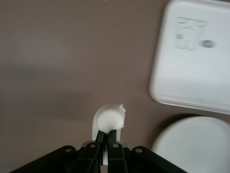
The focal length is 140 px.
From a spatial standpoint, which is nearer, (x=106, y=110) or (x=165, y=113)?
(x=106, y=110)

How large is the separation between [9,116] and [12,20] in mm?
201

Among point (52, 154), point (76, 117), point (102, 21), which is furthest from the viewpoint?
point (76, 117)

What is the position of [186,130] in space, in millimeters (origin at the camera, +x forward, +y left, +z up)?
(311, -159, -94)

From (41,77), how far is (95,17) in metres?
0.17

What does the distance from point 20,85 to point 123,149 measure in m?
0.28

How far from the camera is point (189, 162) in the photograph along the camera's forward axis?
1.054ft

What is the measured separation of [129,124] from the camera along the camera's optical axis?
0.31 m

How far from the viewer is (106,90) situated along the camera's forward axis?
0.30m

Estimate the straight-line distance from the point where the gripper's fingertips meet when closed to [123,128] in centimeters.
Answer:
15.1

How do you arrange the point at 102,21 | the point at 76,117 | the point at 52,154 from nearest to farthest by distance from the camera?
the point at 52,154
the point at 102,21
the point at 76,117

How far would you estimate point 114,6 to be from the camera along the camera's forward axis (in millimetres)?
278

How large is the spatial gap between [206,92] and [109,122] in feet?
0.84

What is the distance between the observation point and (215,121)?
11.93 inches

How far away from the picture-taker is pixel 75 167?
86 millimetres

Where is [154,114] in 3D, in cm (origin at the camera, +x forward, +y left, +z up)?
(30.7, -8.5, -5.8)

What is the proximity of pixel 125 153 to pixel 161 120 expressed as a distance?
221 millimetres

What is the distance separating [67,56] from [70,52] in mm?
10

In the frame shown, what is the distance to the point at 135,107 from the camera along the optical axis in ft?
1.00

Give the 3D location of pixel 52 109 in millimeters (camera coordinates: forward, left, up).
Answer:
(303, 139, -47)

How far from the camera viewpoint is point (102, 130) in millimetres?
143

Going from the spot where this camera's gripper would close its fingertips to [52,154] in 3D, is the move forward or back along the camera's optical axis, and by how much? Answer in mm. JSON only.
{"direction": "back", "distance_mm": 59}

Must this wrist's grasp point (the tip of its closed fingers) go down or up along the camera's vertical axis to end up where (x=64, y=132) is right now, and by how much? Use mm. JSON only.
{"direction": "down", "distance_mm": 36}

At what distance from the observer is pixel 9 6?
10.85 inches

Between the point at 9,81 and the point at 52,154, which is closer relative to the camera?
the point at 52,154

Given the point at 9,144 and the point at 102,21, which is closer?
the point at 102,21

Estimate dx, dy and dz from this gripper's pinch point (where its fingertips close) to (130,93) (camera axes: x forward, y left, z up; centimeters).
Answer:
(13.6, -4.2, 5.1)
